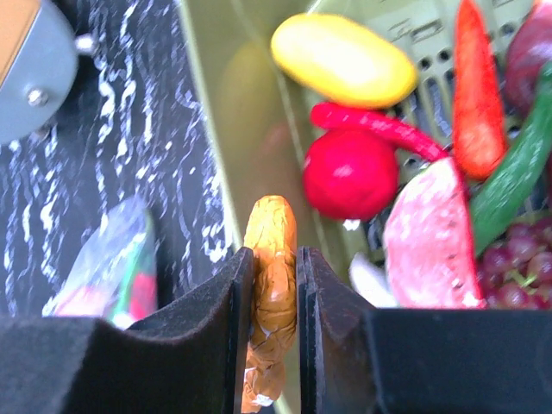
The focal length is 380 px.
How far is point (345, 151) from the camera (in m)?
0.269
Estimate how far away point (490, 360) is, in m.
0.031
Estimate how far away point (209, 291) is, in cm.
9.5
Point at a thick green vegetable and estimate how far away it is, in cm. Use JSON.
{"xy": [505, 190], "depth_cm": 24.1}
